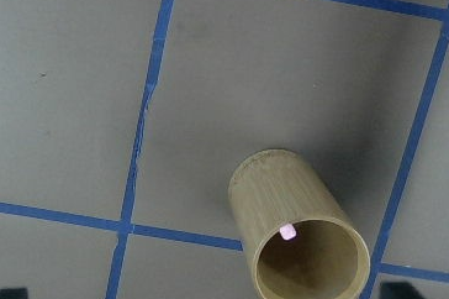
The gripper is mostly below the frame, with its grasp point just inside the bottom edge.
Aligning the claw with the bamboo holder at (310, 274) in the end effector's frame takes 0.11 m to the right and 0.12 m down.
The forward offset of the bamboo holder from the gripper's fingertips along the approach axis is 0.27 m.
